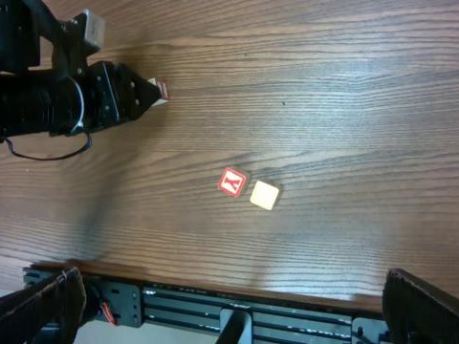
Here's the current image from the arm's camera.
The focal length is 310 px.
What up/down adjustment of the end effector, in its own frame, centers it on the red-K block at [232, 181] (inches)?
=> down: 4.3
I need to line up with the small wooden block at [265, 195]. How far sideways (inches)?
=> right: 1.6
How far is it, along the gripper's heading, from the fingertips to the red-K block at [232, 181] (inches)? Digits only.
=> 11.4
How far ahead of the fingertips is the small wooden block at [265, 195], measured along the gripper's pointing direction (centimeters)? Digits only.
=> 27.2
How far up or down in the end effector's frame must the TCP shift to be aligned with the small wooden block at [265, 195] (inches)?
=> down: 4.7
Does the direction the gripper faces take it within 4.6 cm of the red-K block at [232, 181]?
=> no
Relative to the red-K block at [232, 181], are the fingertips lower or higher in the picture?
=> lower
